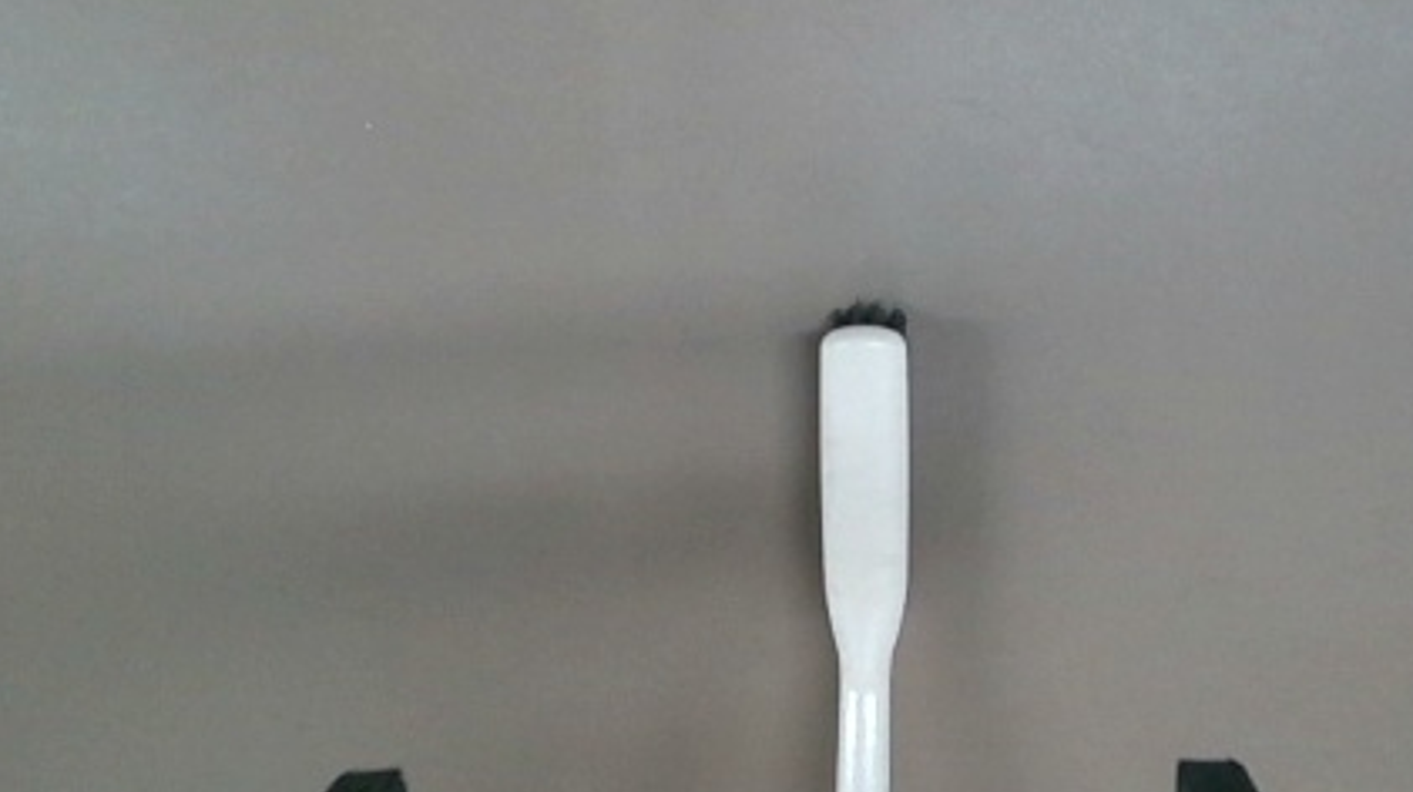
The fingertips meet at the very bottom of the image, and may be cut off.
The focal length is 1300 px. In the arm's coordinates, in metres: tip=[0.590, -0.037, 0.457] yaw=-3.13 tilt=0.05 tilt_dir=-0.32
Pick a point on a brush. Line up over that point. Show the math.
Brush: pixel (860, 350)
Going straight down, the gripper lands at: (892, 354)
Offset right in the picture ≈ -0.014 m
Offset up in the picture ≈ 0.002 m
Picture right, in the arm's axes = (cos(yaw), sin(yaw)) = (cos(-3.13), sin(-3.13)) = (-1.000, -0.012)
Picture up, in the arm's axes = (-sin(yaw), cos(yaw)) = (0.012, -1.000)
Move = offset right × picture right + offset up × picture up = -0.014 × (-1.000, -0.012) + 0.002 × (0.012, -1.000) = (0.014, -0.002) m
Goal = tip + move = (0.590, -0.037) + (0.014, -0.002) = (0.604, -0.039) m
Distance to move = √(0.014² + (-0.002)²) = 0.014 m
Lined up before moving (within 0.02 m)? 0.014 < 0.02, so yes
